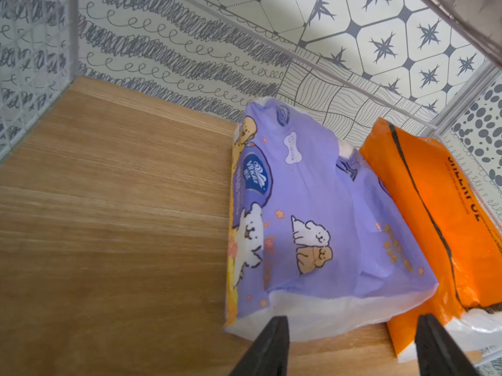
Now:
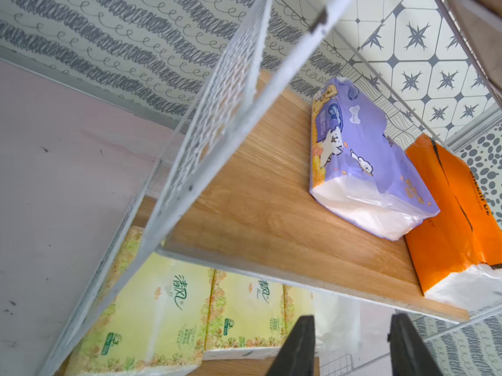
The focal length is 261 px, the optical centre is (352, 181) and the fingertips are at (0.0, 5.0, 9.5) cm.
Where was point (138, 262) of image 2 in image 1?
out of view
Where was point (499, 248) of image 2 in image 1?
[499, 273]
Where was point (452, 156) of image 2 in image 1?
[417, 139]
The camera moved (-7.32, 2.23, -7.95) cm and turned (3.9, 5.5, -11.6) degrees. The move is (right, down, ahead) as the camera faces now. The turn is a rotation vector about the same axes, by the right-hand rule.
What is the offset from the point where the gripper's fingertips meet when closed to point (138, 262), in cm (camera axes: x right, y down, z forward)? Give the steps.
In image 1: out of view, so can't triangulate
Estimated depth ≈ 11.2 cm
Right of the camera ≈ -9.2 cm
Down from the camera ≈ 3.3 cm
From the fingertips = (right, down, depth) - fingertips = (-9.2, 3.3, 11.2) - (0.0, 5.0, 9.5) = (-9.2, -1.7, 1.7) cm
Between the fingers? no
